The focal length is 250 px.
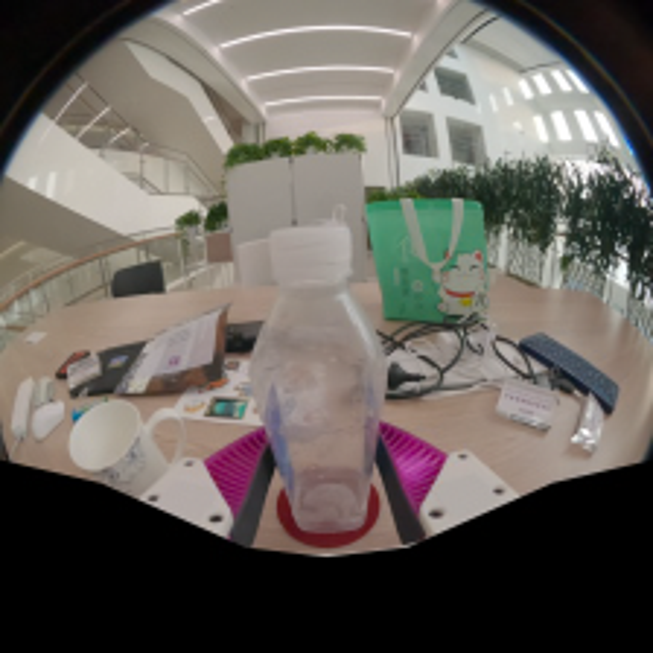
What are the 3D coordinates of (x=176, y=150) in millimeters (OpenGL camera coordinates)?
(-3145, 3626, -3546)

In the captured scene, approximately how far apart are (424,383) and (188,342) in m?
0.404

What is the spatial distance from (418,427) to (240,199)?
2.935 metres

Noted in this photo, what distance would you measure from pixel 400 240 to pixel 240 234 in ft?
8.604

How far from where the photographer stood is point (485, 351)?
0.372 m

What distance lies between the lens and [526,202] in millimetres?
1883

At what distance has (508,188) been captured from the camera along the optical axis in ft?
6.946

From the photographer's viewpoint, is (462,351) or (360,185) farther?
(360,185)

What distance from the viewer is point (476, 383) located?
0.311 meters

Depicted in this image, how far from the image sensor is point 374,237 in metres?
0.509

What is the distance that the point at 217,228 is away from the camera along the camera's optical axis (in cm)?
281.7

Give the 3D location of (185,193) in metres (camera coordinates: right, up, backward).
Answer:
(-3.131, 2.873, -4.365)

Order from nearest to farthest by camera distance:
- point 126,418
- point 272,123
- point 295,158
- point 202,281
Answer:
point 126,418 → point 295,158 → point 202,281 → point 272,123

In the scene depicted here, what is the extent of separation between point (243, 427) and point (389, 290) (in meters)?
0.399

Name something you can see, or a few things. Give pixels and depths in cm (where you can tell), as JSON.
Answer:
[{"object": "clear plastic bottle", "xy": [313, 380]}, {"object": "table", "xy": [497, 444], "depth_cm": 20.8}]

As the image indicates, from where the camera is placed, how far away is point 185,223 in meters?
2.651

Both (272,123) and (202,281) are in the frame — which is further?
(272,123)

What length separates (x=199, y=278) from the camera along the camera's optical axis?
322.9 cm
